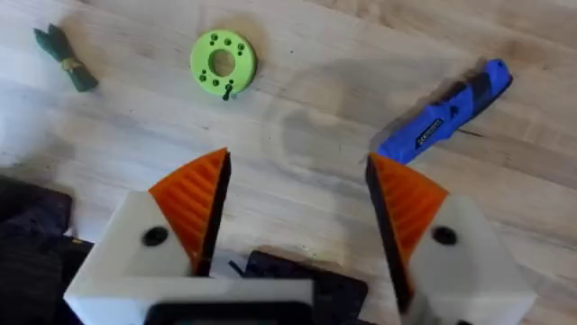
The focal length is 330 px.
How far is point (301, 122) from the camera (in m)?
0.489
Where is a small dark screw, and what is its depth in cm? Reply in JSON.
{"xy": [227, 89], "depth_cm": 46.2}
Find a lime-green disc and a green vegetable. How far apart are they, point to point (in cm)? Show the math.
Lime-green disc: pixel (223, 63), depth ≈ 47.0 cm
Green vegetable: pixel (66, 56), depth ≈ 46.3 cm
Difference across the image ≈ 22.0 cm
Depth difference = 47.0 − 46.3 = 0.7 cm
Total distance = √(difference across the image² + depth difference²) = √(22.0² + 0.7²) = 22.0 cm
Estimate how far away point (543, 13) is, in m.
0.445
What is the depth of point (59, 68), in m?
0.482
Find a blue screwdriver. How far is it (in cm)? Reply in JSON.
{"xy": [442, 118], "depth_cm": 44.1}
